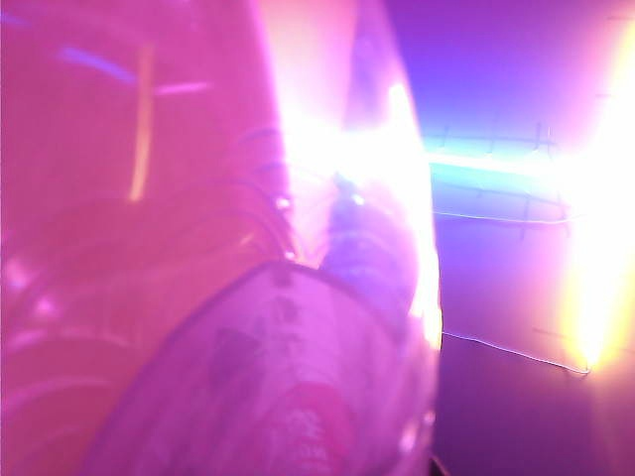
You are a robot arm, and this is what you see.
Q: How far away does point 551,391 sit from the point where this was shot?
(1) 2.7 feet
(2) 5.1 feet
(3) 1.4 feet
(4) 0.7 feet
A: 2
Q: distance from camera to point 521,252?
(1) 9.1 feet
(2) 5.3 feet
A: 2
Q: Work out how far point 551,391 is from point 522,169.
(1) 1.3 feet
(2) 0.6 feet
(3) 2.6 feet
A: 3
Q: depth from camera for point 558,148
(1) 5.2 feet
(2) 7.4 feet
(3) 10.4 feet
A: 1
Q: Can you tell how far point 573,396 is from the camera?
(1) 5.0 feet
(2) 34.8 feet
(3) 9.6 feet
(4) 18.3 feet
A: 1
